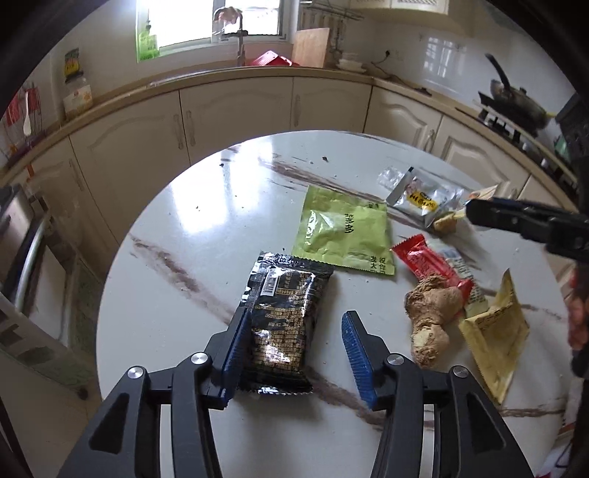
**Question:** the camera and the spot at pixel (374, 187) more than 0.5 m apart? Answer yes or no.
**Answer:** no

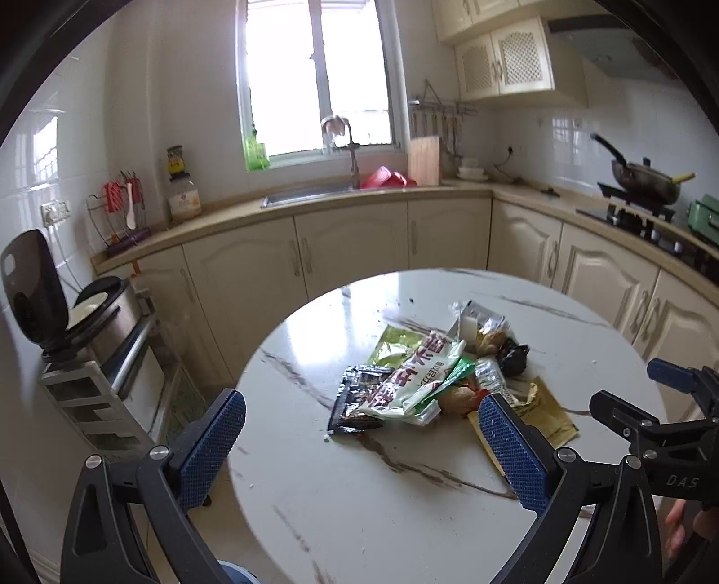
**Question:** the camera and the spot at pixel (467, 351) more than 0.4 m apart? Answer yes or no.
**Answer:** no

